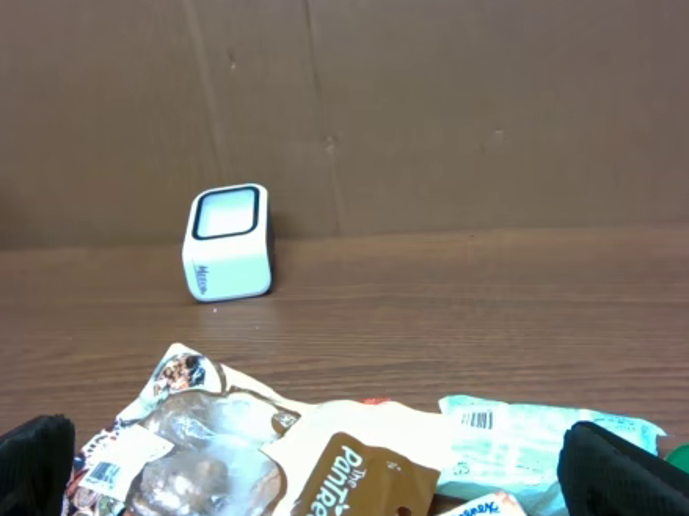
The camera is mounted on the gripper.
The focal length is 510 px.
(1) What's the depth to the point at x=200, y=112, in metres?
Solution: 0.624 m
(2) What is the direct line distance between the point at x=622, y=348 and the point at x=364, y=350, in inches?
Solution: 7.7 in
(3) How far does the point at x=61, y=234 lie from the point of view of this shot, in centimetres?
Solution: 76.1 cm
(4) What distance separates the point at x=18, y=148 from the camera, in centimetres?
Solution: 71.2 cm
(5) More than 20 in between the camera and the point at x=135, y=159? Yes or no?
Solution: yes
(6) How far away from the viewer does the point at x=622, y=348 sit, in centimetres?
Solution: 39.1 cm
